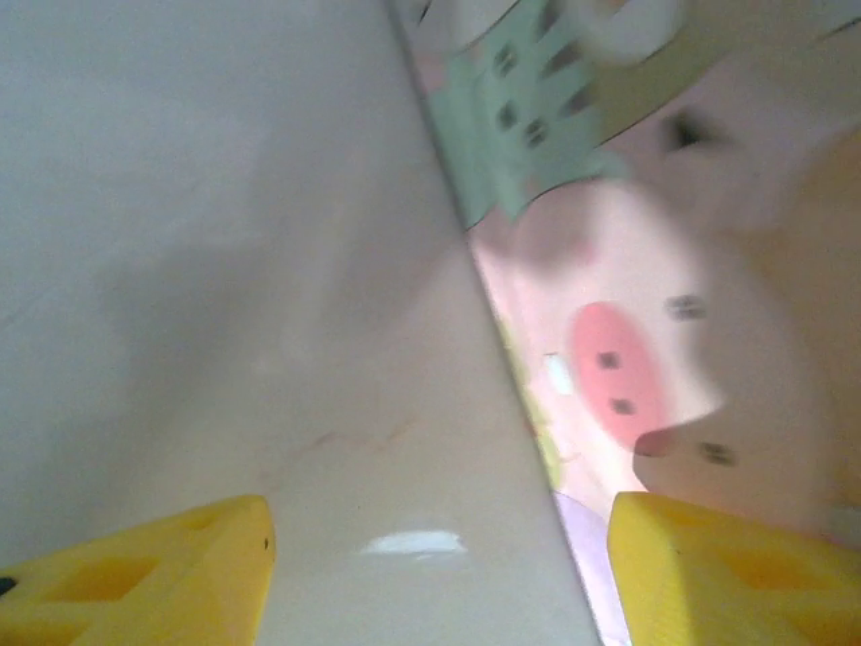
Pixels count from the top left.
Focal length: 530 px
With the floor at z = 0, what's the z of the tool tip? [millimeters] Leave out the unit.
23
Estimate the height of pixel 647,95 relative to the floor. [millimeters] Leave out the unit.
50
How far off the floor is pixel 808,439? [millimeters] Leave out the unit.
65
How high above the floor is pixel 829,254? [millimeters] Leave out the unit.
70
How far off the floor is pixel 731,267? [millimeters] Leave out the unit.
59
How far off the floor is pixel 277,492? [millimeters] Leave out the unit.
0
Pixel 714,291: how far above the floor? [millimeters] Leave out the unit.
56
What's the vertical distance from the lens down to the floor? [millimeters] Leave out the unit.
107
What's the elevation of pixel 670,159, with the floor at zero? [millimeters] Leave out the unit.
52
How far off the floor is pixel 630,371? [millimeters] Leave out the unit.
37
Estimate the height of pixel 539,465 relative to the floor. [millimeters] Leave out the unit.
0
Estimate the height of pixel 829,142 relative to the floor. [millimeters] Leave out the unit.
72
